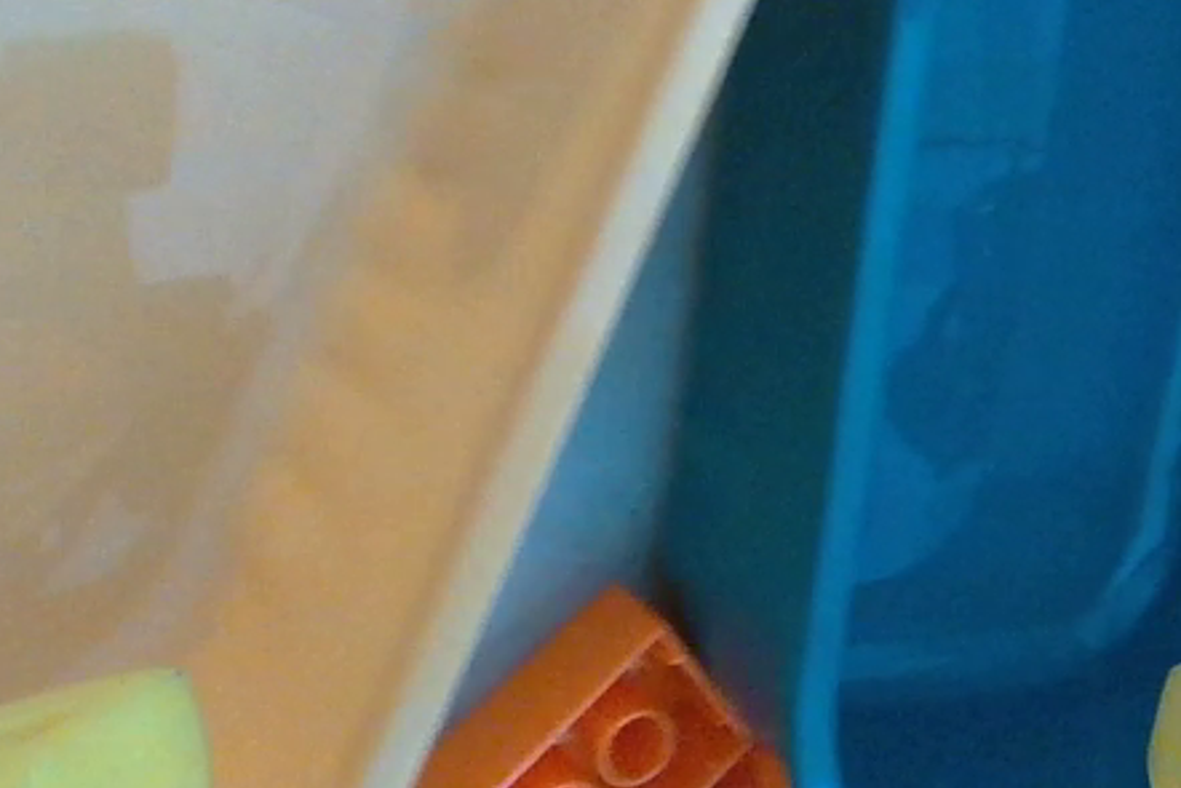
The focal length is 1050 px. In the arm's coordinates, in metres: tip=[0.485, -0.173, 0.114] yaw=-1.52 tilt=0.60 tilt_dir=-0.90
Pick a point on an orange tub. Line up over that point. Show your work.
Orange tub: pixel (364, 351)
Where the gripper would land: (412, 491)
Error right in the image ~ -0.008 m
Error up in the image ~ 0.023 m
Image right, in the arm's axes = (cos(yaw), sin(yaw)) = (cos(-1.52), sin(-1.52)) = (0.051, -0.999)
Image up, in the arm's axes = (-sin(yaw), cos(yaw)) = (0.999, 0.051)
Move = error right * image right + error up * image up = -0.008 * (0.051, -0.999) + 0.023 * (0.999, 0.051) = (0.023, 0.009) m
Target = tip + move = (0.485, -0.173) + (0.023, 0.009) = (0.508, -0.164) m
Distance to move = sqrt(0.023**2 + 0.009**2) = 0.025 m
Already lined up (within 0.02 m)? 0.025 >= 0.02, so no
